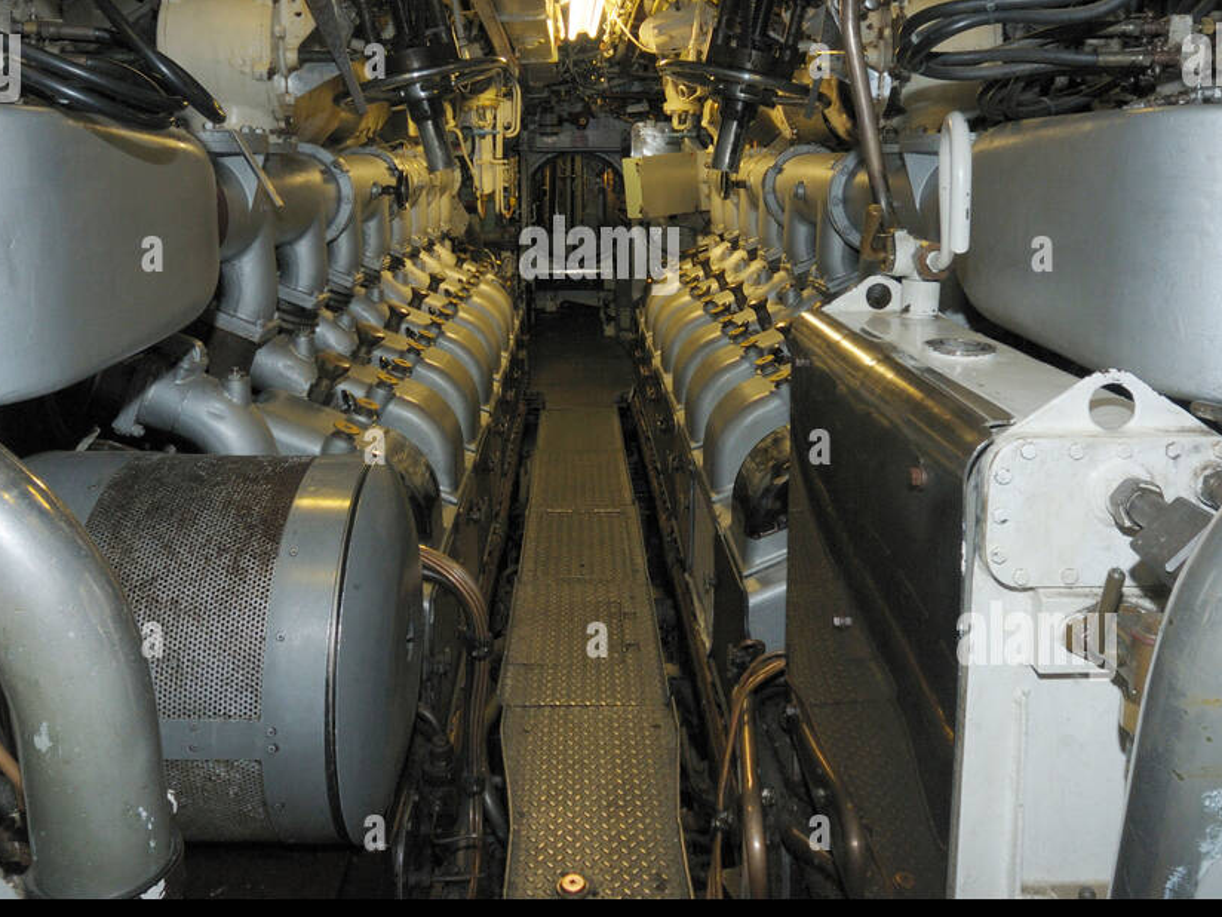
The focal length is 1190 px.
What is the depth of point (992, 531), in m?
1.166
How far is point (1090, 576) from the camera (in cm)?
117.9
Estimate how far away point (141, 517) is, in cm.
165.2
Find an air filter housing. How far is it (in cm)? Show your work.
Pixel: (264, 629)
Edge pixels: (192, 456), (356, 842)
Apparent span = sqrt((356 - 192)^2 + (842 - 456)^2) = 419 px
Real span: about 56.5 cm
Distance = focal length * real span / apparent span = 1190 * 56.5 / 419 = 160.5 cm
